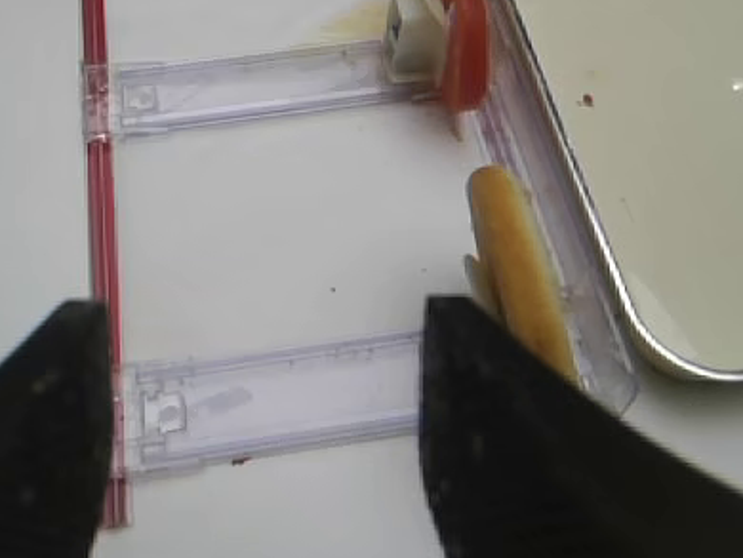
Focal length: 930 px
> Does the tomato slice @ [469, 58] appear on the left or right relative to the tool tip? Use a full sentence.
The tomato slice @ [469, 58] is positioned to the gripper's right.
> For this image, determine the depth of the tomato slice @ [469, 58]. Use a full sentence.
The tomato slice @ [469, 58] is at a depth of 35.9 cm.
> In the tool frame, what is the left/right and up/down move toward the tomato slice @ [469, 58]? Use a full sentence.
To center the tomato slice @ [469, 58] on the tool axis, the gripper moves 8.2 cm to the right and 2.9 cm down.
